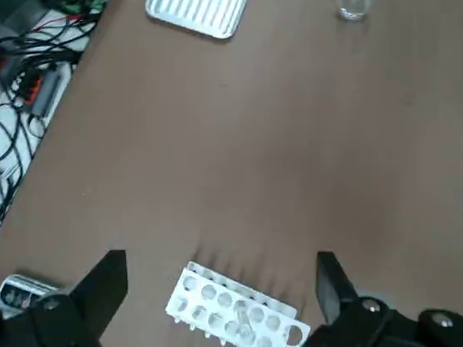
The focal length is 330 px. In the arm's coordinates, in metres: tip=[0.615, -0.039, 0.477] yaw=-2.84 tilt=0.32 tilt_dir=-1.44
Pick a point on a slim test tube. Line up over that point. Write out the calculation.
Slim test tube: at (242, 314)
Going straight down, the gripper lands at: (226, 224)
Offset right in the image ≈ 0.026 m
Offset up in the image ≈ -0.135 m
Image right, in the arm's axes = (cos(yaw), sin(yaw)) = (cos(-2.84), sin(-2.84)) = (-0.955, -0.297)
Image up, in the arm's axes = (-sin(yaw), cos(yaw)) = (0.297, -0.955)
Move = offset right · image right + offset up · image up = 0.026 · (-0.955, -0.297) + (-0.135) · (0.297, -0.955) = (-0.065, 0.121) m
New position = tip + move = (0.615, -0.039) + (-0.065, 0.121) = (0.550, 0.082) m
Distance to move = √((-0.065)² + 0.121²) = 0.137 m
Lined up before the move (within 0.02 m)? 0.137 ≥ 0.02, so no
